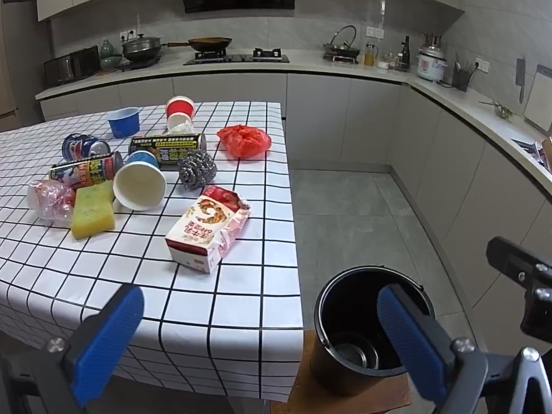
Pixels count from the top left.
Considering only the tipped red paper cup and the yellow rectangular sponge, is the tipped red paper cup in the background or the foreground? the background
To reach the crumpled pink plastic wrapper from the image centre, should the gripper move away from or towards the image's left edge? towards
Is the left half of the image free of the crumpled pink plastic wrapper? no
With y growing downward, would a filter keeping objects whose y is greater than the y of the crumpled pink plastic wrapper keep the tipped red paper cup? no
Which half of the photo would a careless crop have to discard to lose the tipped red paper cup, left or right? left
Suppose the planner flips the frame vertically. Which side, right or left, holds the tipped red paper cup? left
